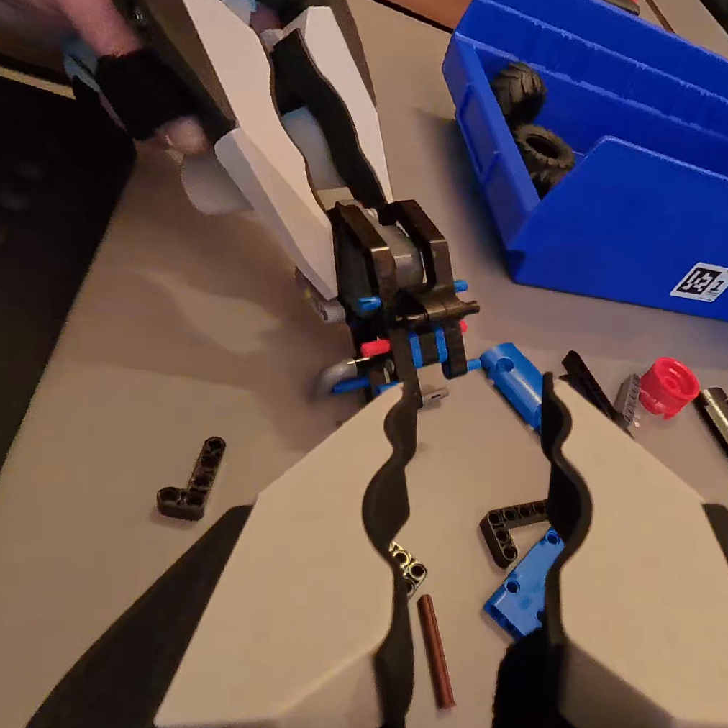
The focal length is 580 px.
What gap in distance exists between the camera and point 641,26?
0.435m

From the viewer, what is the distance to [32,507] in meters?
0.205

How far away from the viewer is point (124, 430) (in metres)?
0.231

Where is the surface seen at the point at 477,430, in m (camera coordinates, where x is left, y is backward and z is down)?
(-0.058, -0.270, 0.034)

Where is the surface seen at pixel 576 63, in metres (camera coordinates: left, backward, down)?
(-0.169, -0.450, -0.224)

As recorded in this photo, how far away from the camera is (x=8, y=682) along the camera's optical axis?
0.171 meters

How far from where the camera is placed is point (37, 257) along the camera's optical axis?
25.5cm

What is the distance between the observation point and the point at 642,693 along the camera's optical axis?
0.055 m

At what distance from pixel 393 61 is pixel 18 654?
0.477m

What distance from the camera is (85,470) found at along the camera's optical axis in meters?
0.217

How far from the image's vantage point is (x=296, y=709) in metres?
0.061

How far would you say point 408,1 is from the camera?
0.576 metres

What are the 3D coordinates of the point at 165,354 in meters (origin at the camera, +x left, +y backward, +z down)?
(0.074, -0.258, 0.000)
